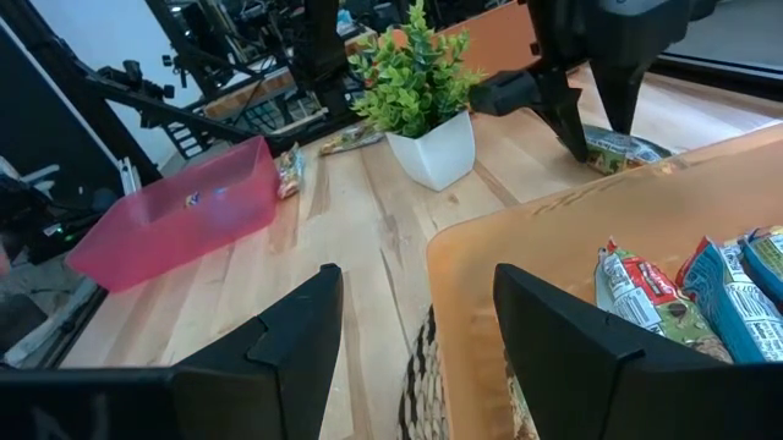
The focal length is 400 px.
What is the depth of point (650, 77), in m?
0.447
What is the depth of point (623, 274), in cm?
21.0
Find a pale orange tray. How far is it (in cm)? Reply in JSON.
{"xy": [707, 193], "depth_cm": 21.5}
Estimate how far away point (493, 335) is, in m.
0.244
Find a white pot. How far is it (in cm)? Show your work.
Position in the image: (436, 157)
Edges: (402, 165), (473, 144)
Apparent size = √((473 - 402)² + (165 - 144)²) = 74 px
Physical size ≈ 7.8 cm
Distance from the camera = focal length × physical size / apparent size = 400 × 7.8 / 74 = 42.2 cm
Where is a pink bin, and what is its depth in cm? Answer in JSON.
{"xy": [204, 207], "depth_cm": 47.1}
